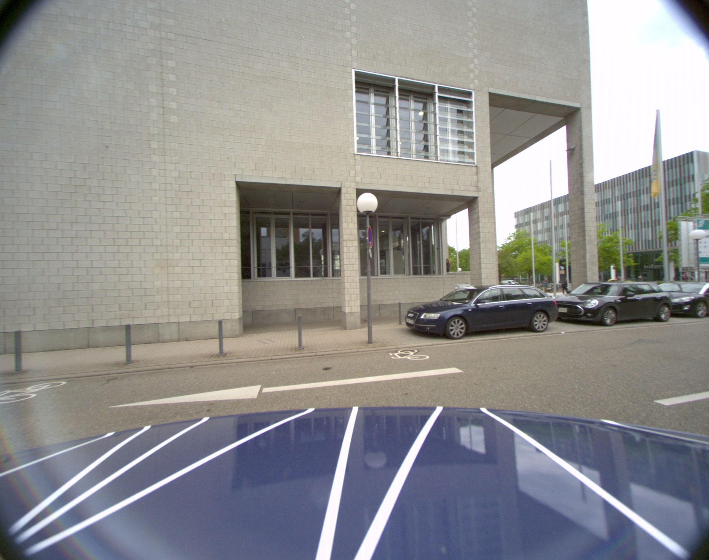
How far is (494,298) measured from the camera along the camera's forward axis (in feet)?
24.7

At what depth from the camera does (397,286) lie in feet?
37.8

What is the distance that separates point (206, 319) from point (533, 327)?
31.6 ft

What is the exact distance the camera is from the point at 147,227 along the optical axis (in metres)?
6.95

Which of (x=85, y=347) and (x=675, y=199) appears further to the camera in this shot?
(x=675, y=199)

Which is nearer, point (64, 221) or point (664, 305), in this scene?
point (64, 221)

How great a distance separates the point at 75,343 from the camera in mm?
6529

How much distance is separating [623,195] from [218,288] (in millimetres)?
95478

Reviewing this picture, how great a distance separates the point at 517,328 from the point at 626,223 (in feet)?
286

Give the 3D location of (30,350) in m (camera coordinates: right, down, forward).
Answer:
(-8.06, 1.68, 6.17)

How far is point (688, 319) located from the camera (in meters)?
9.61

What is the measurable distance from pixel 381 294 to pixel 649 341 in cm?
824

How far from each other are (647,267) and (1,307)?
104m

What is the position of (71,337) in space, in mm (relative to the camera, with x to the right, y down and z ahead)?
(-7431, 1412, 6498)

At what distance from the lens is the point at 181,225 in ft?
23.5

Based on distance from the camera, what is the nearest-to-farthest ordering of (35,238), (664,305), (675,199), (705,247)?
(35,238)
(664,305)
(705,247)
(675,199)

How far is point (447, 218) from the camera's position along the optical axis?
12244mm

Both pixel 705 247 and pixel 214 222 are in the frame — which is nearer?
pixel 214 222

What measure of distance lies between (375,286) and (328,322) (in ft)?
8.64

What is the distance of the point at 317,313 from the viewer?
10626 millimetres

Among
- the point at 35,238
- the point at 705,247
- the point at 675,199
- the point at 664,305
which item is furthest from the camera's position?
the point at 675,199

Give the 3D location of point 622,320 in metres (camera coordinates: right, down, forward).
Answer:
(8.92, 1.28, 8.33)

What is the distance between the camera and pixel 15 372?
17.6ft
